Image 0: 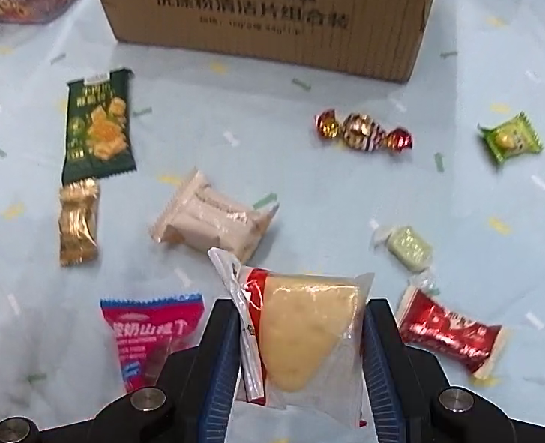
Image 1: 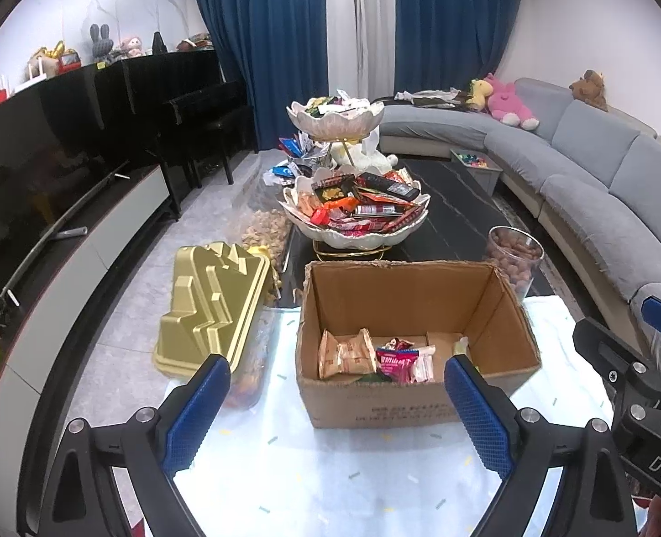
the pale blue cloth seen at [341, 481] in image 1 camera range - 10 in
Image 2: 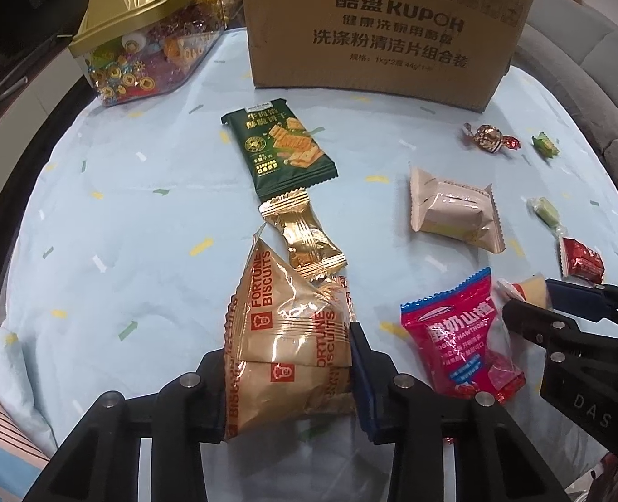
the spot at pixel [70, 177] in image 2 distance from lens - 7 in
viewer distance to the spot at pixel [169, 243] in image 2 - 6 in
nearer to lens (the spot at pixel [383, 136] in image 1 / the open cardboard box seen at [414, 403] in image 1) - the open cardboard box seen at [414, 403] in image 1
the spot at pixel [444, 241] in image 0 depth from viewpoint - 10 in
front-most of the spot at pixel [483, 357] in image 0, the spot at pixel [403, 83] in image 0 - the spot at pixel [483, 357] in image 0
